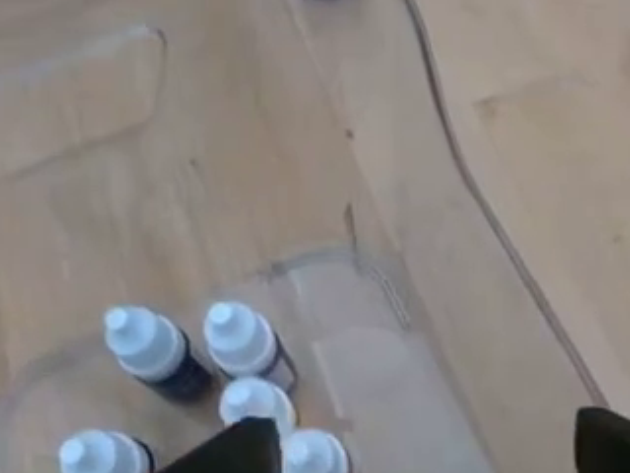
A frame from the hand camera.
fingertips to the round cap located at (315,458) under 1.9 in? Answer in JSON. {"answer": false}
